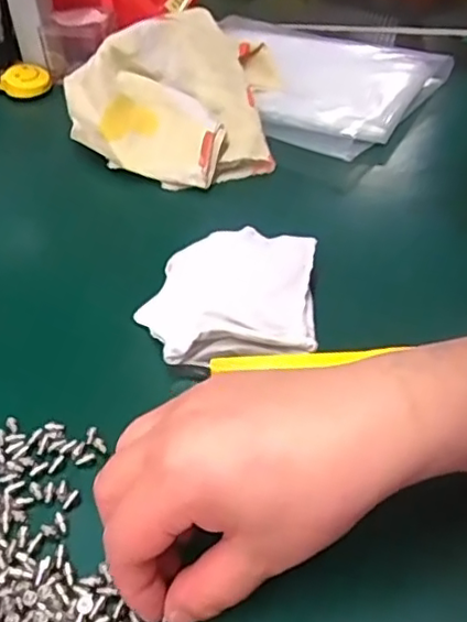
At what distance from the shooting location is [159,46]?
21.20 inches

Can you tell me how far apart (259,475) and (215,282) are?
0.577 ft

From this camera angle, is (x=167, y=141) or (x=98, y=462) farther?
(x=167, y=141)

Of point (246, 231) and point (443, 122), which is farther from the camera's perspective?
point (443, 122)

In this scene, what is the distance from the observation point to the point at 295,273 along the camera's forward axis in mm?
395

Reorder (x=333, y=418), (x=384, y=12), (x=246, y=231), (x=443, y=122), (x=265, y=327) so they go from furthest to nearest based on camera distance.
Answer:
(x=384, y=12) → (x=443, y=122) → (x=246, y=231) → (x=265, y=327) → (x=333, y=418)

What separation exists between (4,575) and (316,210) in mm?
338

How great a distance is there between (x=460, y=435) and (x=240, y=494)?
3.37 inches

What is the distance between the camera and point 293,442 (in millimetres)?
235

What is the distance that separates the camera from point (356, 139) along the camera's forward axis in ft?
1.733

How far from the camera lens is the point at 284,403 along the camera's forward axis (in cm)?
24.3

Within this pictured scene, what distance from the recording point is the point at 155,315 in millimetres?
388

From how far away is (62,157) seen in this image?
0.560m

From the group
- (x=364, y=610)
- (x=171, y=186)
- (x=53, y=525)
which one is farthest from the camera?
(x=171, y=186)

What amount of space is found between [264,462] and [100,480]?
7.4 cm

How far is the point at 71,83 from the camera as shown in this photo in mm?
532

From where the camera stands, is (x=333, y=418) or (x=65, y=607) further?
(x=65, y=607)

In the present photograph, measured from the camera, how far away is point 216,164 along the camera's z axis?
497 millimetres

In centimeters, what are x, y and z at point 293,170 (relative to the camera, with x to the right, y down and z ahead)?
(4.6, -10.9, 51.7)

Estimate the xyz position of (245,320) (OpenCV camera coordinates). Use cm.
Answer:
(0.6, 0.6, 37.5)

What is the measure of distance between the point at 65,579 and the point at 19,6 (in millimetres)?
512

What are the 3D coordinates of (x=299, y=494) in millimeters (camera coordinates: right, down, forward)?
(23, 64, 234)

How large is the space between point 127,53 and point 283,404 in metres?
0.396
